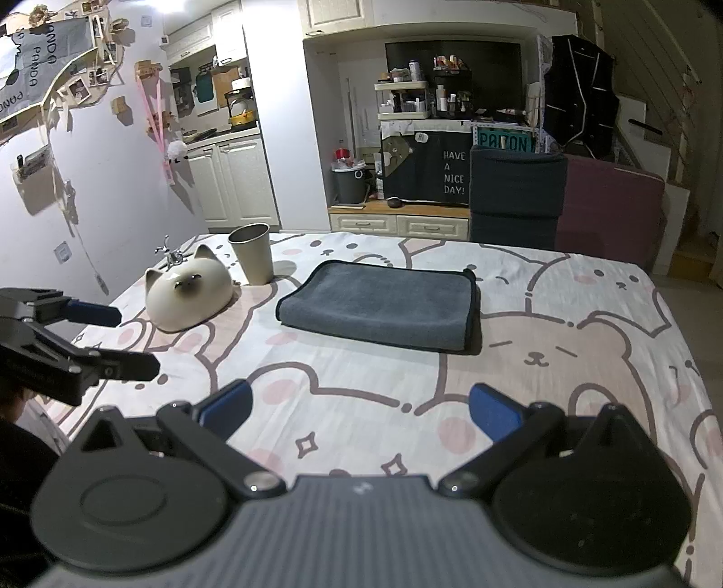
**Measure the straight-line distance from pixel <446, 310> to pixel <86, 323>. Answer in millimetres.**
Roughly 459mm

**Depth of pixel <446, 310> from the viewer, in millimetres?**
Roughly 496mm

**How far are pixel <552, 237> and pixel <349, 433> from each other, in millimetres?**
Roughly 1203mm

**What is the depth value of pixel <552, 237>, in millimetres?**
Roughly 1177mm

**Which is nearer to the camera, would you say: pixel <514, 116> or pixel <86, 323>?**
Pixel <86, 323>

